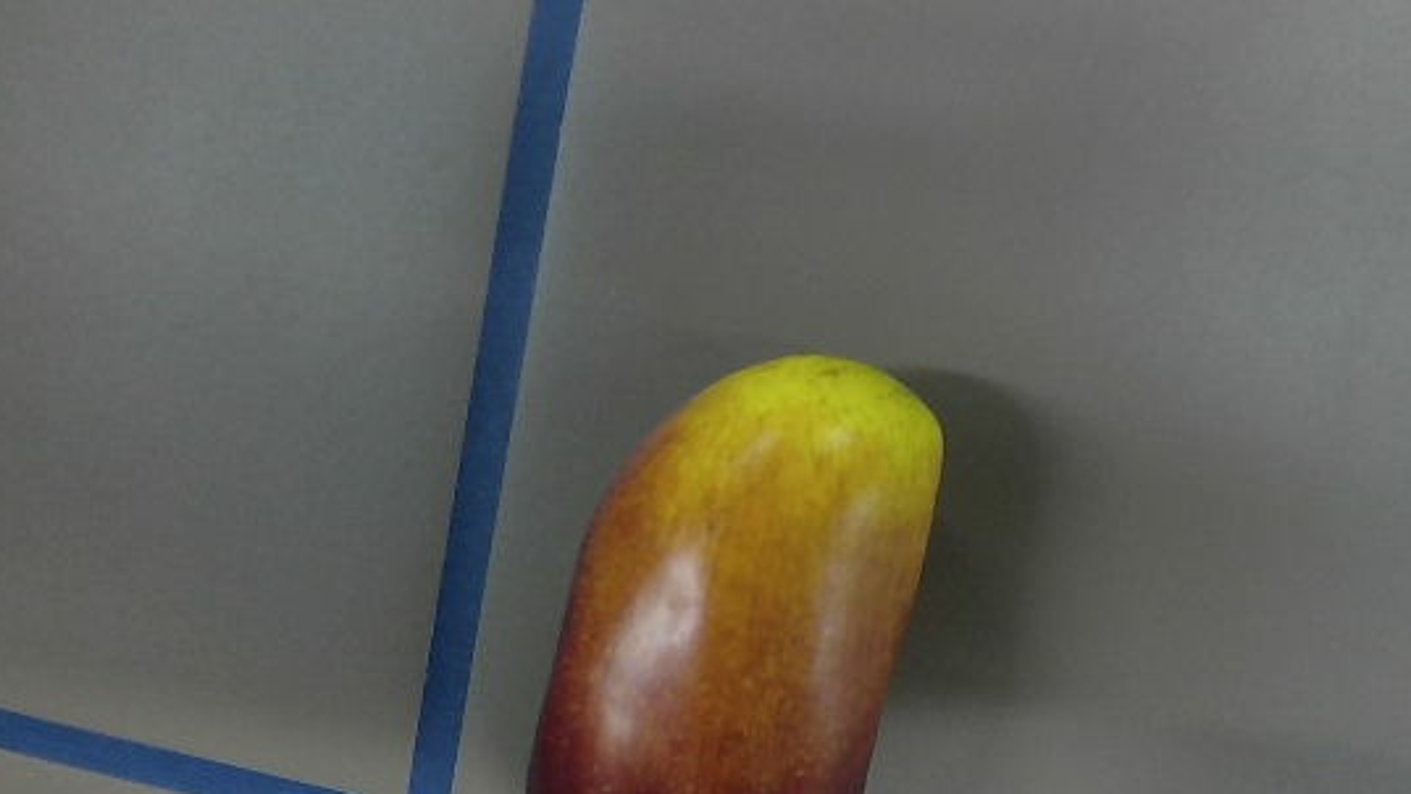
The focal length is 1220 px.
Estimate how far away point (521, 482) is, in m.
0.258
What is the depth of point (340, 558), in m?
0.265
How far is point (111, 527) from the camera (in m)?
0.269
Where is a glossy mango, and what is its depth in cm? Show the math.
Location: (734, 655)
Edge pixels: (565, 612), (885, 698)
Size in pixels = √((885 - 565)² + (698 - 612)²) = 331 px
Actual size ≈ 5.8 cm
Distance from the camera = focal length × actual size / size in pixels = 1220 × 5.8 / 331 = 21.4 cm
